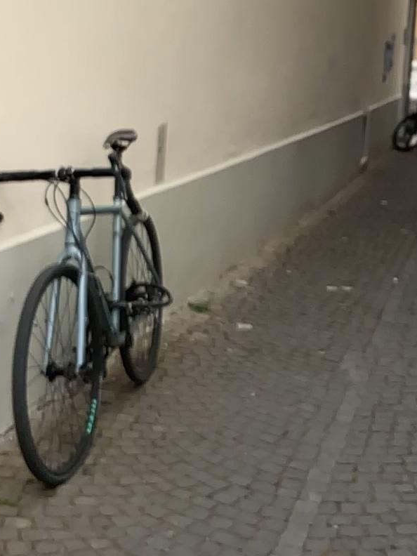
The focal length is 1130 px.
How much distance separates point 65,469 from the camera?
3714mm

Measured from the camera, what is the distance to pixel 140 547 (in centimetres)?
327

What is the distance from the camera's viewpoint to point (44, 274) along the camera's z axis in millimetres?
3986

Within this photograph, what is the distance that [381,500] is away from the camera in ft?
12.1

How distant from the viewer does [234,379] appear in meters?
4.84
